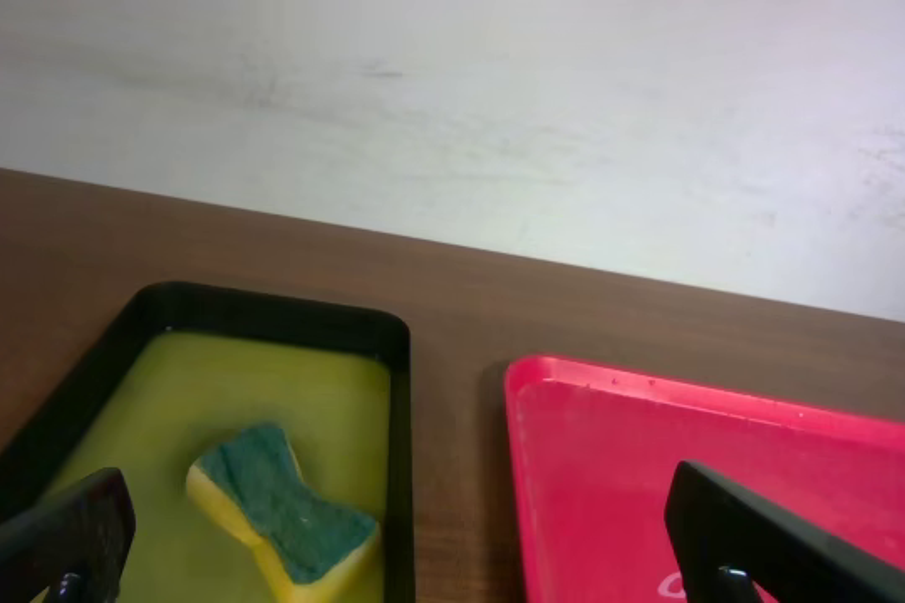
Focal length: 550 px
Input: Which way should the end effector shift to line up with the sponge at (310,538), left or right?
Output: For the sponge at (310,538), it's left.
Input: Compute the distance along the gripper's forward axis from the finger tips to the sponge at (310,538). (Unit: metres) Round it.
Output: Roughly 0.10 metres.
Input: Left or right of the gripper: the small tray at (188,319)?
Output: The small tray at (188,319)? left.
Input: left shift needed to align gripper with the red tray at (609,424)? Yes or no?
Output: no
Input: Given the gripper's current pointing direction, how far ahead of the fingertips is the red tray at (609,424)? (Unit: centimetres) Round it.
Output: Close to 24 centimetres.
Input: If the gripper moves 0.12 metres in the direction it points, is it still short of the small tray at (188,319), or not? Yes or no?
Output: yes
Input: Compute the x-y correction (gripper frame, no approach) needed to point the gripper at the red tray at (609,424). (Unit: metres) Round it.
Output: To center the red tray at (609,424) on the tool axis, the gripper moves 0.15 metres right and 0.18 metres down.
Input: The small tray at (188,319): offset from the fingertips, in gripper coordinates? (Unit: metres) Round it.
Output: Move 0.16 metres left, 0.11 metres down and 0.27 metres forward.
